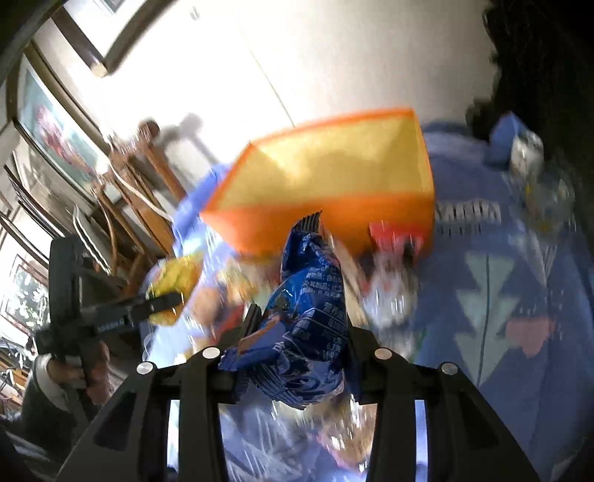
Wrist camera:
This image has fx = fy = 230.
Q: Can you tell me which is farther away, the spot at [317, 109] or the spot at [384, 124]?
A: The spot at [317, 109].
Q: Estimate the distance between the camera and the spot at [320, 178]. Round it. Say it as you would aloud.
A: Forty-eight centimetres.
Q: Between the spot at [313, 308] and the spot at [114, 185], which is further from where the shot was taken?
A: The spot at [114, 185].
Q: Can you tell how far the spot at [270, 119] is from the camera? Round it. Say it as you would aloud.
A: Forty-eight centimetres.
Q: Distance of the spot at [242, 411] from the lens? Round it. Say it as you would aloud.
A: Twenty-six centimetres.
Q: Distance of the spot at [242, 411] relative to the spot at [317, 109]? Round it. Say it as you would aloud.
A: Fifty-eight centimetres.
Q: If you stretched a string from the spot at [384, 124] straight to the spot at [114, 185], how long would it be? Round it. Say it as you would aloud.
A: Ninety-one centimetres.
